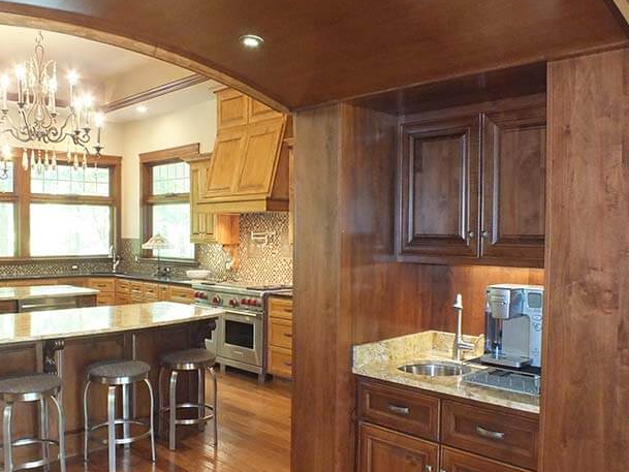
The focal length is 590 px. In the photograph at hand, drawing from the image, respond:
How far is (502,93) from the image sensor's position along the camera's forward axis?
8.48 ft

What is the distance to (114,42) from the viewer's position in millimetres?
2183

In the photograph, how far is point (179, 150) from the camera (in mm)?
7706

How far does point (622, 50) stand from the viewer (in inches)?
78.9

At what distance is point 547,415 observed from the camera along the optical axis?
85.0 inches

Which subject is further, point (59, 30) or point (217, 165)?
point (217, 165)

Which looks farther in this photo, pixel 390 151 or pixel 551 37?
pixel 390 151

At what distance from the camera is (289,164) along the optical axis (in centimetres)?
587

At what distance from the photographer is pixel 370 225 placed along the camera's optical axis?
9.37 ft

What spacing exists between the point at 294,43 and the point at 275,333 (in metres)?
3.93

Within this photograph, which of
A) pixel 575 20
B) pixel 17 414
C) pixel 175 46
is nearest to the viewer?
pixel 575 20

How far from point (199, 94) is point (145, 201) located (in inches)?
91.9

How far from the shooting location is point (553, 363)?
215cm

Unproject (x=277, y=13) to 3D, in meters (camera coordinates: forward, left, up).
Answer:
(1.99, 0.13, 0.74)

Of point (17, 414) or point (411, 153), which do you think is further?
point (17, 414)

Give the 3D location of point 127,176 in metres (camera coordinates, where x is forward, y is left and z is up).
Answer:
(8.88, 2.86, 0.91)

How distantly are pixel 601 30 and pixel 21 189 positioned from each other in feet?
25.5

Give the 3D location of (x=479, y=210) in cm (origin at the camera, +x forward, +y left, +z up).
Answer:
(269, -73, 11)

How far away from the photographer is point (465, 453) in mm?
2389

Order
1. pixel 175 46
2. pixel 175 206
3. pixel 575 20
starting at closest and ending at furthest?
pixel 575 20 → pixel 175 46 → pixel 175 206

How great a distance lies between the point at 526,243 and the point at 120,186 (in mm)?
7530

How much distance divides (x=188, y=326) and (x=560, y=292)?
313 cm

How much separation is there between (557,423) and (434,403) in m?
0.50
